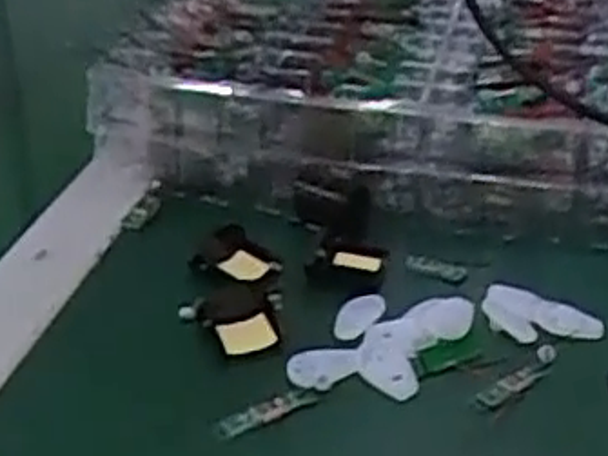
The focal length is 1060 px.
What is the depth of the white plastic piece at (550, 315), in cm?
54.6
